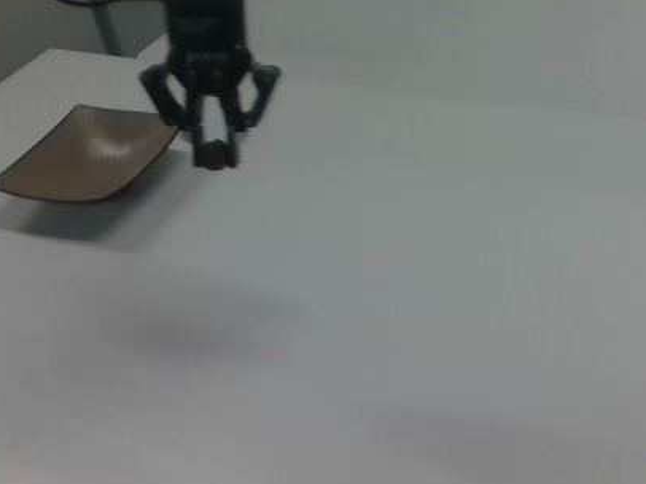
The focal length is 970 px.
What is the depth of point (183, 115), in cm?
94.3
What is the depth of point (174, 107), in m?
0.951
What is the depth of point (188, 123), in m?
0.933
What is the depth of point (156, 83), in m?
0.925
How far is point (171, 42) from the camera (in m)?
0.893
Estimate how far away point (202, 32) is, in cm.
87.5
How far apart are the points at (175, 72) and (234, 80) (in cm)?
5.8
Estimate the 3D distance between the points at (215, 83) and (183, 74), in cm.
3.4
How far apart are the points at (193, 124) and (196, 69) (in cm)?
5.8
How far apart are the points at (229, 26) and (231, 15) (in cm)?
1.0
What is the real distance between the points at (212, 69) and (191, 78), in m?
0.021
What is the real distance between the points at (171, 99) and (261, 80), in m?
0.103
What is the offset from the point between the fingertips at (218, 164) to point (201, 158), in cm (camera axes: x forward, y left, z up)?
-0.9, 1.6, 0.6
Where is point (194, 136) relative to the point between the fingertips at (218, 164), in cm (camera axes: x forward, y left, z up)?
-1.9, 2.0, 2.8
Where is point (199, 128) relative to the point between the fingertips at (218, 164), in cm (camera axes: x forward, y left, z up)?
-1.2, 1.7, 3.6
